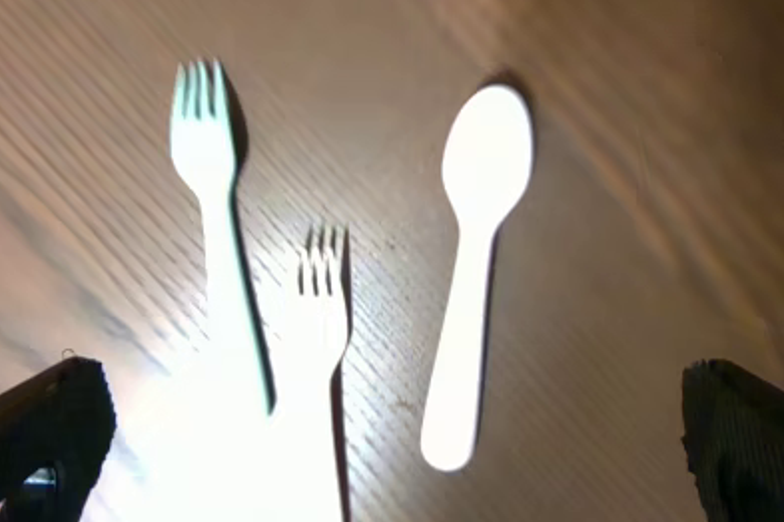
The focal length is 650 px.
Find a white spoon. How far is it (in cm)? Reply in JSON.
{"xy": [489, 138], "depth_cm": 25.4}
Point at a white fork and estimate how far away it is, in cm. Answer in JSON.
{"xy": [202, 136], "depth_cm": 26.5}
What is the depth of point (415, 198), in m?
0.268
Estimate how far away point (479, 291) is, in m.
0.265
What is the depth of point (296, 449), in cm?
28.3
